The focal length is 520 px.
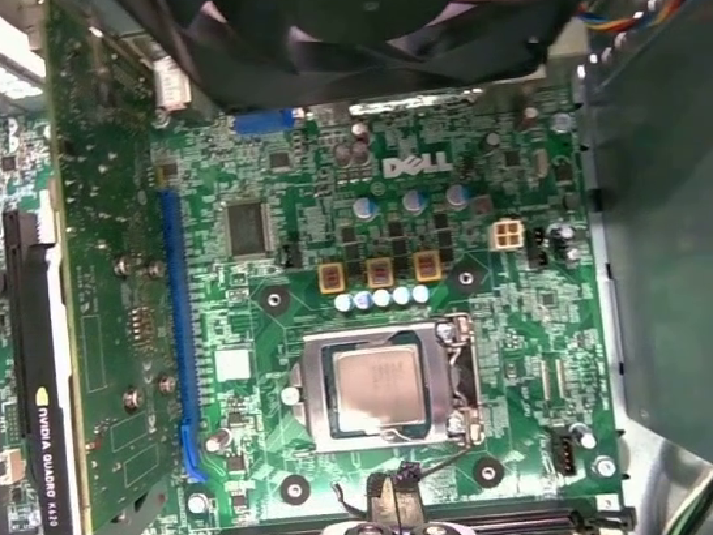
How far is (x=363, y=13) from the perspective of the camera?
0.366ft

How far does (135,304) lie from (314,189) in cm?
8.0

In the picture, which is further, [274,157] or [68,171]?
[274,157]

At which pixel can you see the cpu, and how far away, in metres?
(379, 390), 0.195 metres

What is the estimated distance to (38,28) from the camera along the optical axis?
143 millimetres

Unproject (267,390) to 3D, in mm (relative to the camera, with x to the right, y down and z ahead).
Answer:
(-35, 49, 203)

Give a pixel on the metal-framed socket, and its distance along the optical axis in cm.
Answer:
(311, 397), 19.9 cm

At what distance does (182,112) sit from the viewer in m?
0.194

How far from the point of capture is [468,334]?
0.646 ft

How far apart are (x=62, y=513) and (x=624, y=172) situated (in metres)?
0.207

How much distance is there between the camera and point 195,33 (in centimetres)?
12.5

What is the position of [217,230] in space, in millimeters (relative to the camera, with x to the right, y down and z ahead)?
(-56, -15, 208)

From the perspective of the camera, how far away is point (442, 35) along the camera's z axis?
14.6 centimetres

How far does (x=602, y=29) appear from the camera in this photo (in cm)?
15.8

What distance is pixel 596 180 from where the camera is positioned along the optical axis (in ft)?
0.683

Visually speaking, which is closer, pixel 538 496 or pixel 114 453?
pixel 114 453

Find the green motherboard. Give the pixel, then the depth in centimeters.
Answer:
(490,311), 19.9 centimeters

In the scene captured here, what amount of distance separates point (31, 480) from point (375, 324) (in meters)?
0.153

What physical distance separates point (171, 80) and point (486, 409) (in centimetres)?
16.8
